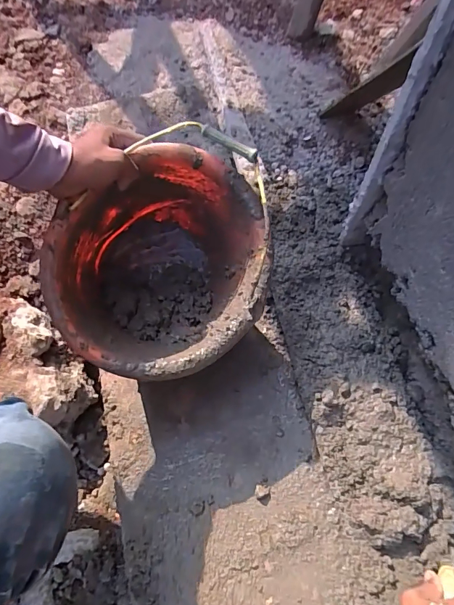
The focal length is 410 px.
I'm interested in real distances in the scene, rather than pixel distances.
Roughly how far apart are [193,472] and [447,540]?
0.345 metres

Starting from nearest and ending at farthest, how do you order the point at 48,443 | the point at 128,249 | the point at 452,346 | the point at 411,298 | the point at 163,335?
the point at 48,443
the point at 452,346
the point at 411,298
the point at 163,335
the point at 128,249

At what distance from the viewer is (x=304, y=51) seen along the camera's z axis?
3.208 feet

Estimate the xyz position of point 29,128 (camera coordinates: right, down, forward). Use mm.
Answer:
(-204, -179, 420)

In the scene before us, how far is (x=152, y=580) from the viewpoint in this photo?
534 millimetres

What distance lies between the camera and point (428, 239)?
0.494 metres

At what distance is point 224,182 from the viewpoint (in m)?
0.549

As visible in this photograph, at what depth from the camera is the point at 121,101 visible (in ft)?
2.906

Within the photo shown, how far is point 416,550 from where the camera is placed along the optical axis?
20.66 inches

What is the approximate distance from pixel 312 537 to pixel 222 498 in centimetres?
13.2

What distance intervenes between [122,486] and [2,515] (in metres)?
0.330

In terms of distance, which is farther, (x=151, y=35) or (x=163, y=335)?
(x=151, y=35)

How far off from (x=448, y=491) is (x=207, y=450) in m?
0.339

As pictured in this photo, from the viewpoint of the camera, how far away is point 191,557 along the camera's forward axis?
0.547 metres

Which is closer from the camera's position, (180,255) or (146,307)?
(146,307)

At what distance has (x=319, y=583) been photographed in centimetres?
52.7

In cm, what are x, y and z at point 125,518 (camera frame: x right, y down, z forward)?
(-14.2, 30.1, 56.9)

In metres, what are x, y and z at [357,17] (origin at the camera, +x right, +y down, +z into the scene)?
(0.333, -0.729, 1.040)

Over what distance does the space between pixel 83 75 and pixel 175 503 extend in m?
0.926

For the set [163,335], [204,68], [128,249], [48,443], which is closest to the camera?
[48,443]

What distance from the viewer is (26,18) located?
3.320 ft

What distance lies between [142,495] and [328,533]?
0.263 m
